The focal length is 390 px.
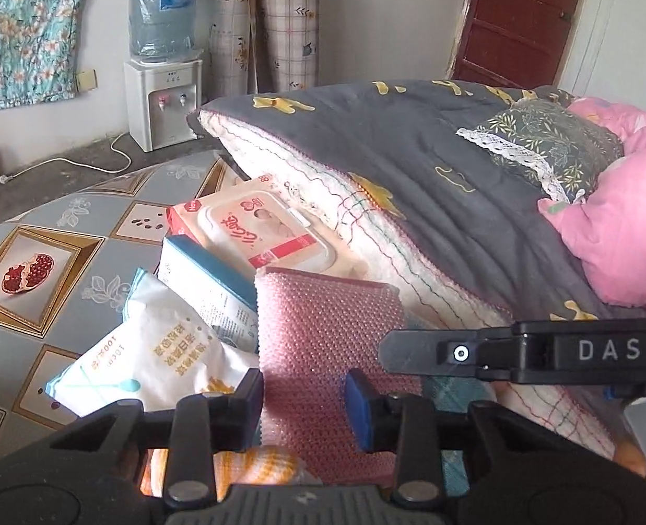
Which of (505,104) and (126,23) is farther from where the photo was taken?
(126,23)

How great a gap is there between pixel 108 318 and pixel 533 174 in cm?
58.5

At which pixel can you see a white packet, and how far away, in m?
(155, 353), 0.170 m

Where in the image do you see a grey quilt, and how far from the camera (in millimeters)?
(432,165), 474 millimeters

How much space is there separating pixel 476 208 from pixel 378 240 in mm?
170

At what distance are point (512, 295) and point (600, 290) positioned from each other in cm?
14.5

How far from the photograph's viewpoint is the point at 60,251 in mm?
343

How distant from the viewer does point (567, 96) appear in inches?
40.93

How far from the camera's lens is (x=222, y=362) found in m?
0.18

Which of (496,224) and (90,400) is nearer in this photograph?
(90,400)

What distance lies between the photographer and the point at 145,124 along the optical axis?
1.35 metres

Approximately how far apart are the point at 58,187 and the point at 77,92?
42.4 cm

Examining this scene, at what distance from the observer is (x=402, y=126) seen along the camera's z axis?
541 millimetres

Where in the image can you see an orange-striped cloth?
(259, 468)

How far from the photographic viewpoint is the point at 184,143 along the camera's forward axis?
1483mm

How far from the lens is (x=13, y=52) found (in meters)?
0.96

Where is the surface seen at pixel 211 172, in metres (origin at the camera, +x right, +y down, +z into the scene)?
(-0.141, -0.116, 0.475)

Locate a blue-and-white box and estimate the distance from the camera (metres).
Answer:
(207, 280), 0.253 metres

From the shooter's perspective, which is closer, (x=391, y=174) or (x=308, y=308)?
(x=308, y=308)

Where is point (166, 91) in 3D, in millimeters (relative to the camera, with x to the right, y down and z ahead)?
(-587, -666, 1312)

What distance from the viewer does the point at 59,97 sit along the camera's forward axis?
3.938 ft
